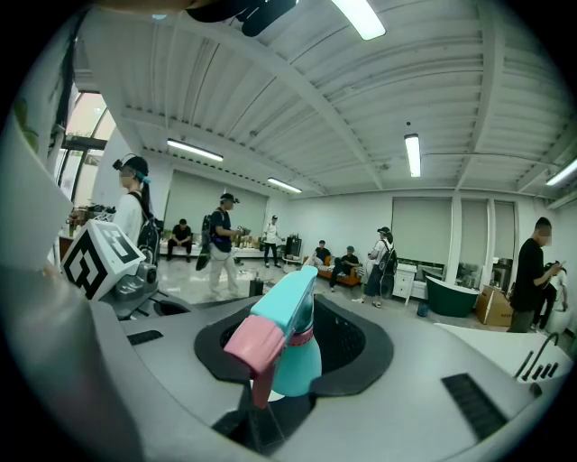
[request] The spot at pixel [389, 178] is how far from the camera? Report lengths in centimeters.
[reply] 291 cm.
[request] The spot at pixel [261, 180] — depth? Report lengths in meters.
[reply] 4.58 m.
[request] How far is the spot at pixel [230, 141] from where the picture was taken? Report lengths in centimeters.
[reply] 234 cm.
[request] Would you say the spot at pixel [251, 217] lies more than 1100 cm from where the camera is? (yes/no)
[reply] No.
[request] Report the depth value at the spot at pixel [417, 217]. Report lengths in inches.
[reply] 108 in.
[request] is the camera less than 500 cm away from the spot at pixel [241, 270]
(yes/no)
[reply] Yes.
